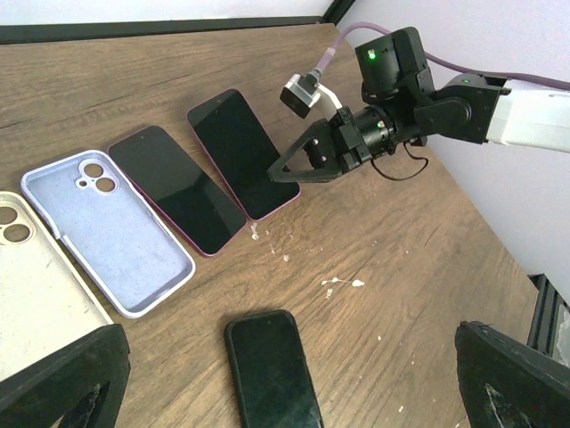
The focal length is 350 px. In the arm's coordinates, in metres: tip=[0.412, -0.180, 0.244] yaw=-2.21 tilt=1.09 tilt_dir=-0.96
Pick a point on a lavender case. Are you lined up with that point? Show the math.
Lavender case: at (134, 258)
Going straight down, the gripper lands at: (134, 405)
Gap right in the picture: about -0.027 m
Gap up in the picture: about 0.113 m
Picture right, in the arm's axes = (cos(yaw), sin(yaw)) = (cos(-2.21), sin(-2.21)) = (-0.597, -0.803)
Picture up, in the arm's axes = (-sin(yaw), cos(yaw)) = (0.803, -0.597)
Move = gap right * picture right + gap up * picture up = -0.027 * (-0.597, -0.803) + 0.113 * (0.803, -0.597) = (0.107, -0.046) m
New position = tip + move = (0.412, -0.180) + (0.107, -0.046) = (0.519, -0.226) m
Distance to move = sqrt(0.107^2 + (-0.046)^2) = 0.116 m
Lined up (within 0.02 m)? 0.116 >= 0.02, so no
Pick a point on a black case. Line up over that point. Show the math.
Black case: at (278, 312)
Going straight down, the gripper lands at: (134, 405)
Gap right in the picture: about 0.116 m
Gap up in the picture: about 0.087 m
Picture right, in the arm's axes = (cos(yaw), sin(yaw)) = (cos(-2.21), sin(-2.21)) = (-0.597, -0.803)
Picture up, in the arm's axes = (-sin(yaw), cos(yaw)) = (0.803, -0.597)
Move = gap right * picture right + gap up * picture up = 0.116 * (-0.597, -0.803) + 0.087 * (0.803, -0.597) = (0.001, -0.145) m
New position = tip + move = (0.412, -0.180) + (0.001, -0.145) = (0.413, -0.325) m
Distance to move = sqrt(0.001^2 + (-0.145)^2) = 0.145 m
Already lined up (within 0.02 m)? 0.145 >= 0.02, so no
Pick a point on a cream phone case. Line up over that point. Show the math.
Cream phone case: at (50, 308)
Going straight down, the gripper lands at: (134, 405)
Gap right in the picture: about -0.075 m
Gap up in the picture: about 0.060 m
Picture right, in the arm's axes = (cos(yaw), sin(yaw)) = (cos(-2.21), sin(-2.21)) = (-0.597, -0.803)
Picture up, in the arm's axes = (-sin(yaw), cos(yaw)) = (0.803, -0.597)
Move = gap right * picture right + gap up * picture up = -0.075 * (-0.597, -0.803) + 0.060 * (0.803, -0.597) = (0.093, 0.024) m
New position = tip + move = (0.412, -0.180) + (0.093, 0.024) = (0.505, -0.156) m
Distance to move = sqrt(0.093^2 + 0.024^2) = 0.096 m
Already lined up (within 0.02 m)? 0.096 >= 0.02, so no
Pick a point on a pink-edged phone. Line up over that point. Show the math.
Pink-edged phone: at (181, 191)
Going straight down, the gripper lands at: (134, 405)
Gap right in the picture: about 0.000 m
Gap up in the picture: about 0.193 m
Picture right, in the arm's axes = (cos(yaw), sin(yaw)) = (cos(-2.21), sin(-2.21)) = (-0.597, -0.803)
Picture up, in the arm's axes = (-sin(yaw), cos(yaw)) = (0.803, -0.597)
Move = gap right * picture right + gap up * picture up = 0.000 * (-0.597, -0.803) + 0.193 * (0.803, -0.597) = (0.155, -0.115) m
New position = tip + move = (0.412, -0.180) + (0.155, -0.115) = (0.567, -0.295) m
Distance to move = sqrt(0.155^2 + (-0.115)^2) = 0.193 m
Already lined up (within 0.02 m)? 0.193 >= 0.02, so no
